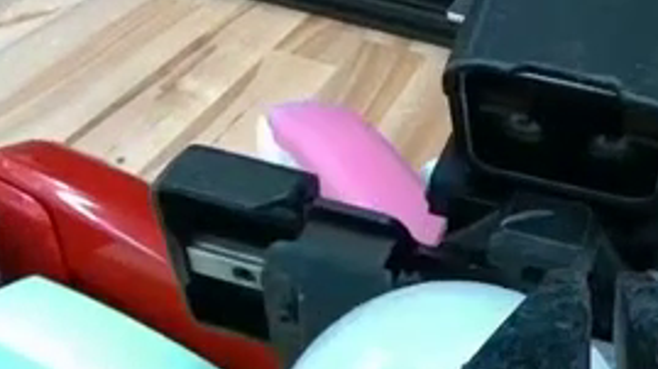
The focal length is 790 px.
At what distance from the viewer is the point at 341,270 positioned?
16.2 cm

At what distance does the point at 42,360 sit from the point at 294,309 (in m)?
0.10

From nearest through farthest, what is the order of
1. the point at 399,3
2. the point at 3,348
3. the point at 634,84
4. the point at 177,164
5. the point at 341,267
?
the point at 634,84 < the point at 341,267 < the point at 177,164 < the point at 3,348 < the point at 399,3

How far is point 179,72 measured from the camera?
0.47 meters

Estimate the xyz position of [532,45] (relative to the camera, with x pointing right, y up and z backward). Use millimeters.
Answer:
(37, 26, -140)

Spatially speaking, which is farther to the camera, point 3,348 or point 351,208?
point 3,348

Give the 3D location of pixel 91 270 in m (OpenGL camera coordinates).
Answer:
(-0.073, -0.027, -0.274)

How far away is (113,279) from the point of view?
0.27 m

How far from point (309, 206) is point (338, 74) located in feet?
1.00

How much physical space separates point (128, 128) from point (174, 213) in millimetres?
247

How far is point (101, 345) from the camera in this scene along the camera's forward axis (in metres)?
0.24

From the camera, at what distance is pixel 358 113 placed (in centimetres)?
44.5

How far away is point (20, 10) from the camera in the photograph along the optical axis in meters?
0.51

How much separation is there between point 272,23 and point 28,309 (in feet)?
1.01

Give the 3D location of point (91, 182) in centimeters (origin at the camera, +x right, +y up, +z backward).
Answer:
(-7.8, 0.1, -29.4)

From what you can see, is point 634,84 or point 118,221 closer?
point 634,84

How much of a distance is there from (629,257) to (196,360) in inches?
4.99

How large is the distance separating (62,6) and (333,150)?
0.960 feet

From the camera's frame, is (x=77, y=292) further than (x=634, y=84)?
Yes

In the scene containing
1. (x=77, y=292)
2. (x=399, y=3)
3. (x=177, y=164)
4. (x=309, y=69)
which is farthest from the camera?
(x=399, y=3)

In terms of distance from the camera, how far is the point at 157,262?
26.2cm

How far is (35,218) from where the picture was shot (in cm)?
28.8

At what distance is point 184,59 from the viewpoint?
47.9 cm
